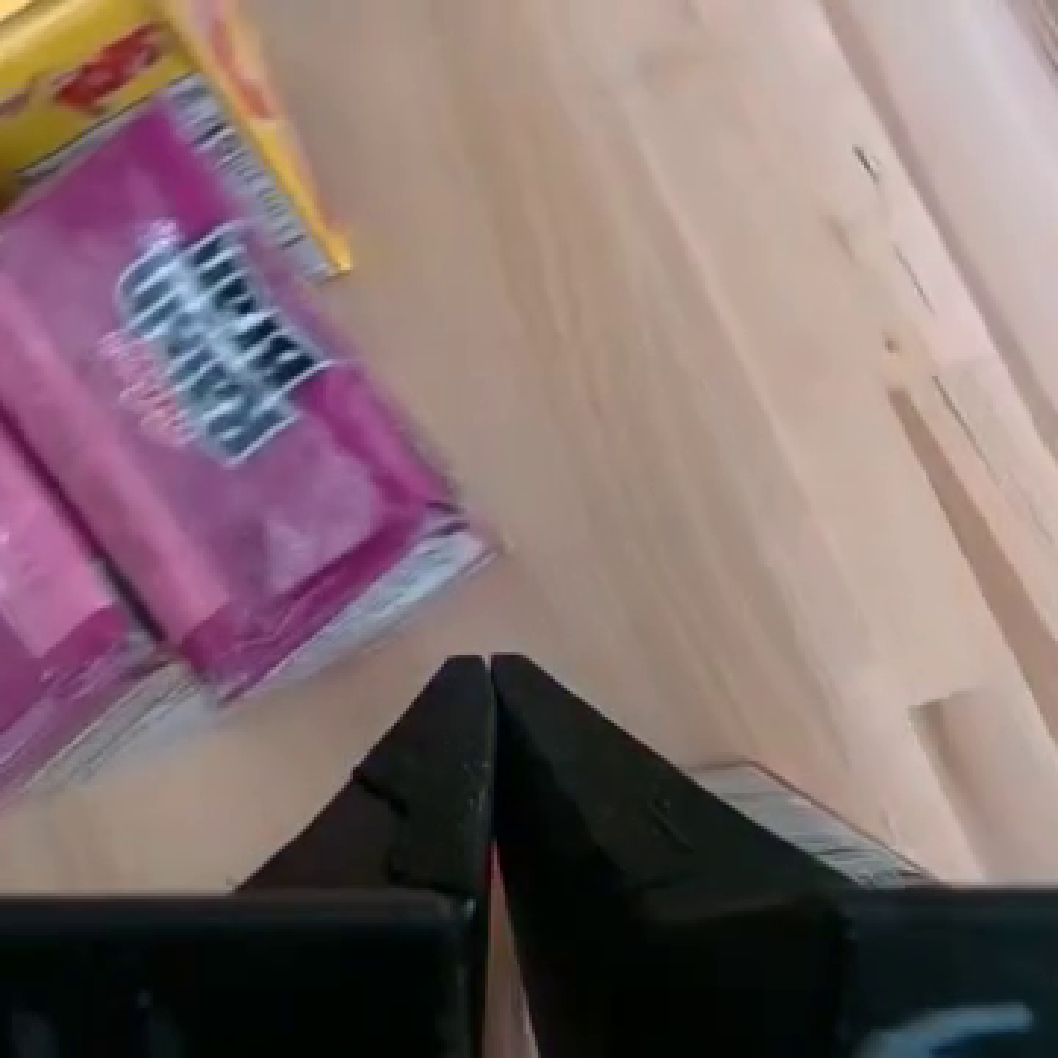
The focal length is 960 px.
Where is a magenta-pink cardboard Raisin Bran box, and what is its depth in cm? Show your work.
Position in the image: (260, 498)
Endpoints: (75, 508), (327, 325)
Size in the image = √((327 − 75)² + (508 − 325)²) = 311 px
Actual size ≈ 4.0 cm
Distance from the camera = focal length × actual size / size in the image = 960 × 4.0 / 311 = 12.3 cm
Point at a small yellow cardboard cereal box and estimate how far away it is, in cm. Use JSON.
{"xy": [19, 72], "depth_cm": 13.5}
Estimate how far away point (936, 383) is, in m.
0.36
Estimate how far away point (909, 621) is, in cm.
35.7
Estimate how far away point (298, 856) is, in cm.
6.2
